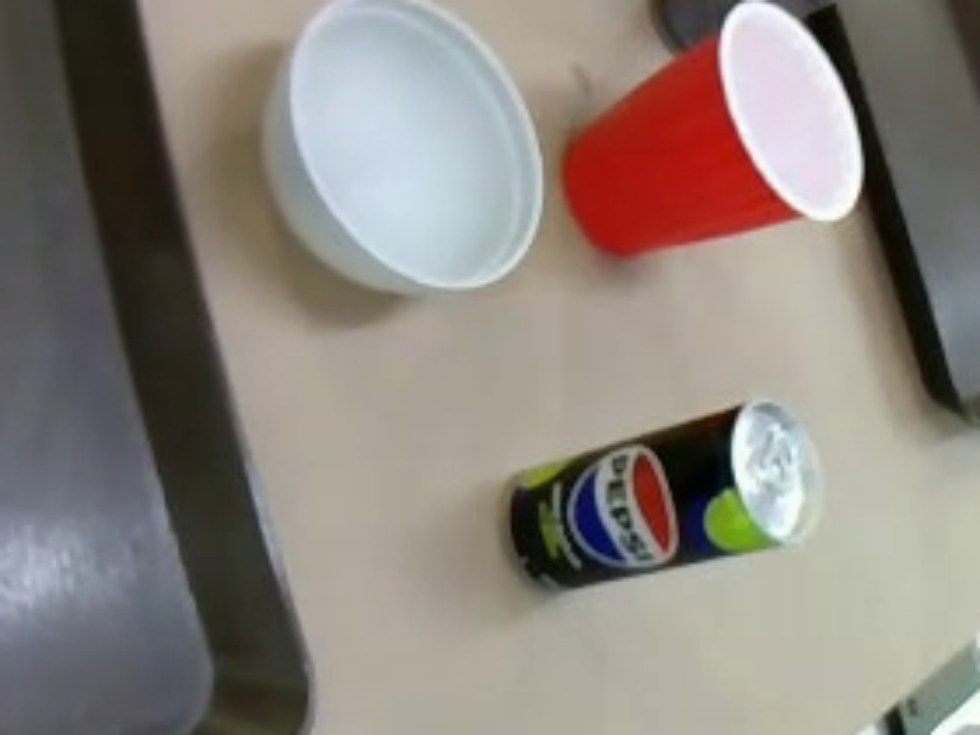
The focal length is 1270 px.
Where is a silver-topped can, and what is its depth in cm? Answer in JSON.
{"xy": [708, 488], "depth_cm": 43.1}
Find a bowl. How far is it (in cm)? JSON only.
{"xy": [397, 138], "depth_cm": 47.6}
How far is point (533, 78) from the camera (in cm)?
57.5
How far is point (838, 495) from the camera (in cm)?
69.9
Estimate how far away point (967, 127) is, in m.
0.902
